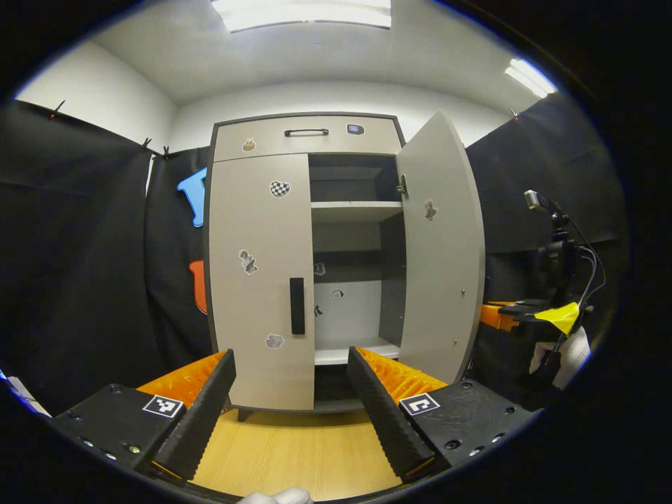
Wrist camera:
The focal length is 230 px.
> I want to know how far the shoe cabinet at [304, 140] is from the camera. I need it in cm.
Approximately 49.8 cm.
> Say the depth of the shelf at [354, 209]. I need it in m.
Approximately 0.556 m.
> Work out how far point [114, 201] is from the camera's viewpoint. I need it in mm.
Approximately 557 mm.
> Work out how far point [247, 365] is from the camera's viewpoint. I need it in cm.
Approximately 46.3 cm.
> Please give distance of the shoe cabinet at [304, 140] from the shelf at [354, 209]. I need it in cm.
Approximately 24.1 cm.
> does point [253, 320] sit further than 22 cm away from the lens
Yep.
